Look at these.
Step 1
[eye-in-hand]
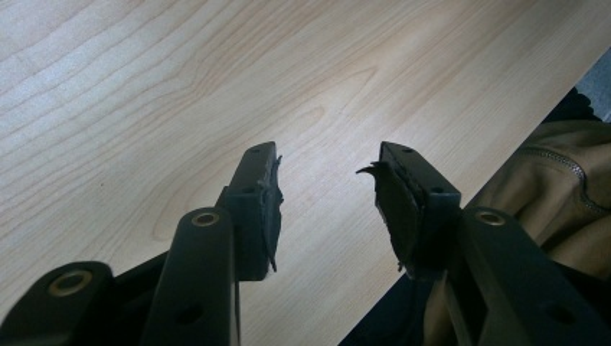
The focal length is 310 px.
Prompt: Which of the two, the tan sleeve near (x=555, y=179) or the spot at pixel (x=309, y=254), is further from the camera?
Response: The tan sleeve near (x=555, y=179)

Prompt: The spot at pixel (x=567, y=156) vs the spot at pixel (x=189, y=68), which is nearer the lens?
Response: The spot at pixel (x=189, y=68)

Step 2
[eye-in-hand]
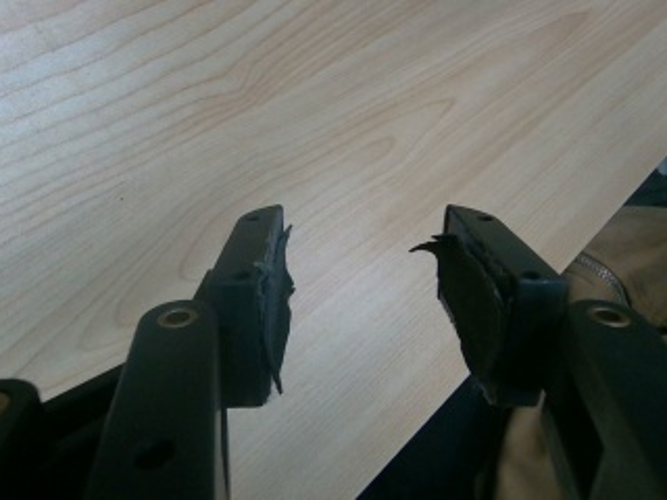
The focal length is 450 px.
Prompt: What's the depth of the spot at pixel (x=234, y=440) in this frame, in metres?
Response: 0.190 meters

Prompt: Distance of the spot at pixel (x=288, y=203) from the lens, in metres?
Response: 0.207 meters

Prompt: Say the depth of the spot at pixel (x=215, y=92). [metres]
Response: 0.197 meters

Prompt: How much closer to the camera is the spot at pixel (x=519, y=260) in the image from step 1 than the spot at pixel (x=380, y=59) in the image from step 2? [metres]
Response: 0.173 meters

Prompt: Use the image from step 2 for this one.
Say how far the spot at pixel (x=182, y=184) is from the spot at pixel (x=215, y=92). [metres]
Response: 0.044 meters

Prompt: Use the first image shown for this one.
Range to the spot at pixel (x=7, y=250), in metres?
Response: 0.149 meters

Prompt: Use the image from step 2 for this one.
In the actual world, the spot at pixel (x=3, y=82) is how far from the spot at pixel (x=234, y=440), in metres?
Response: 0.164 meters

